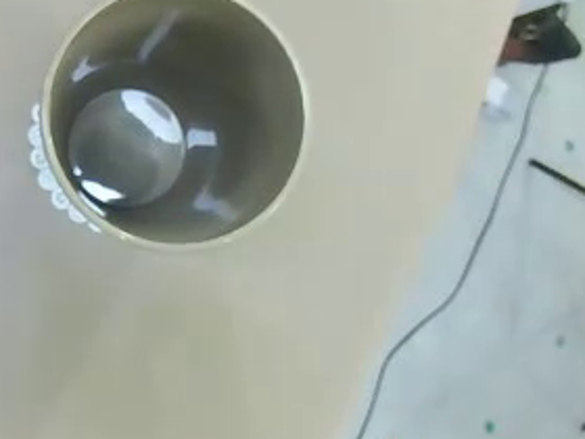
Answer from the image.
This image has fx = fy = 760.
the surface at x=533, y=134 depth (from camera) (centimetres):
155.3
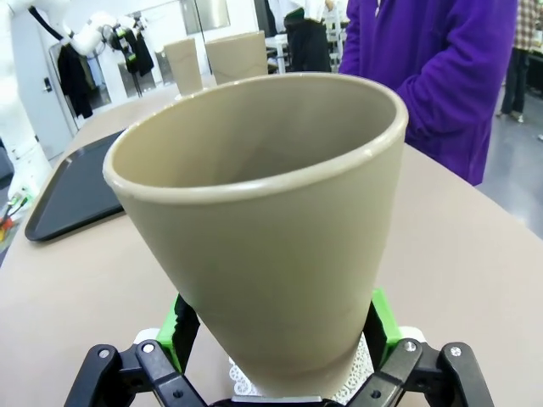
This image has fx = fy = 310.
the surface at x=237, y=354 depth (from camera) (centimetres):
10.2
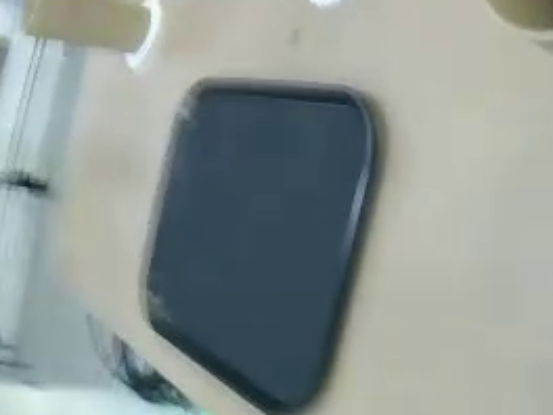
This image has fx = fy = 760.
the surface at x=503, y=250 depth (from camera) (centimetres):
44.2
